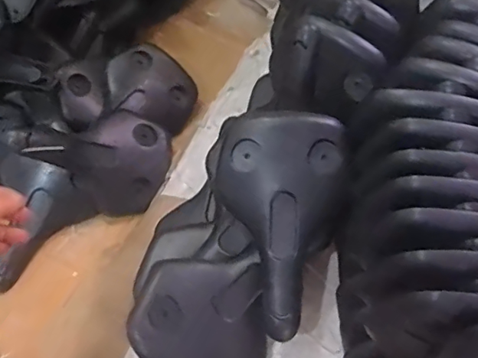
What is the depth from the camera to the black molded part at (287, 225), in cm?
60.4
